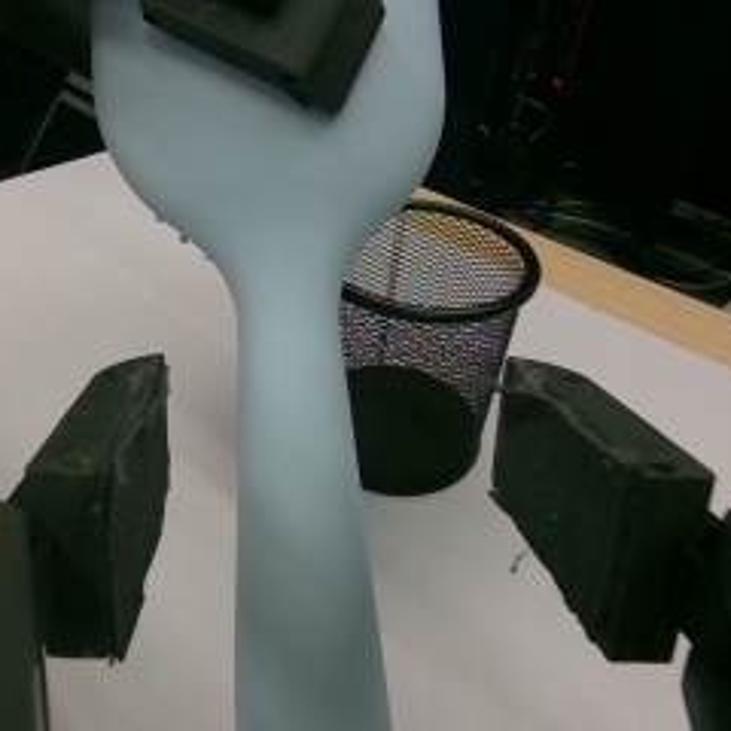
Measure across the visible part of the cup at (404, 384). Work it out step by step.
Real span ≈ 12.6 cm
Edge pixels: (368, 490), (466, 211)
Span in the image = sqrt((466 - 368)^2 + (490 - 211)^2) = 296 px
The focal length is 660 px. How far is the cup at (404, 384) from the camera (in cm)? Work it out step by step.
Depth = focal length * real span / span in the image = 660 * 12.6 / 296 = 28.1 cm
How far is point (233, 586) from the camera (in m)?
0.253
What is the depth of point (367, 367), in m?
0.250
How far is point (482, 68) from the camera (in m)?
1.641
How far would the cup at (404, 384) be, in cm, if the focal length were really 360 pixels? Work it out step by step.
Depth = focal length * real span / span in the image = 360 * 12.6 / 296 = 15.3 cm
